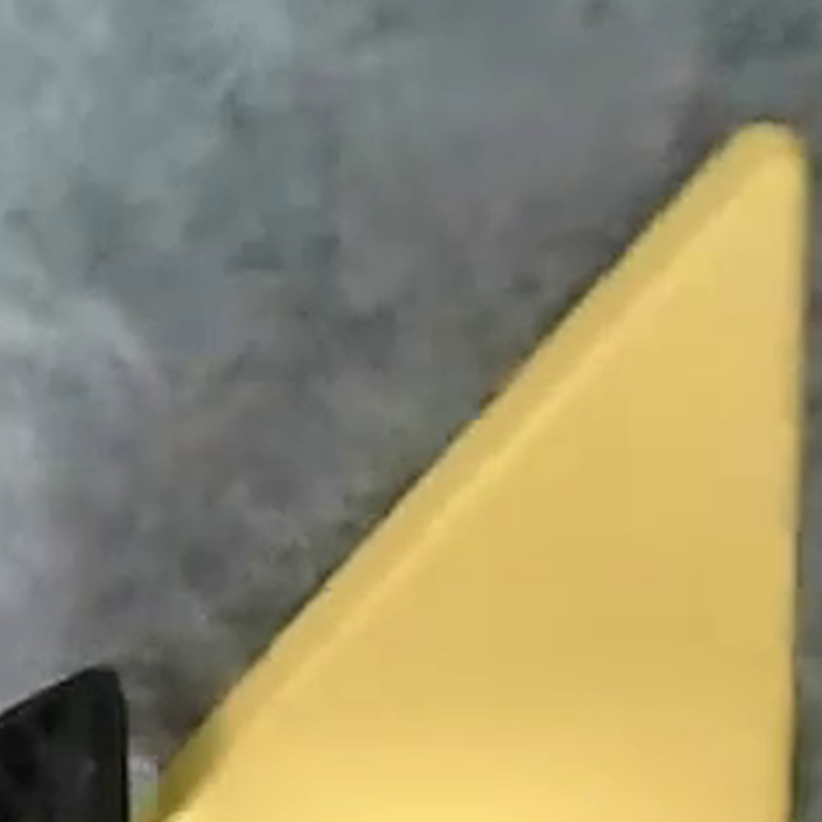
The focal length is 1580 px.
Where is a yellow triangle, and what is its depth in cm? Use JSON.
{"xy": [487, 799], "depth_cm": 11.3}
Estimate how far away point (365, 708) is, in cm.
11.0
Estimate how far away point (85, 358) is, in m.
0.109
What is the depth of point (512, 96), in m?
0.101
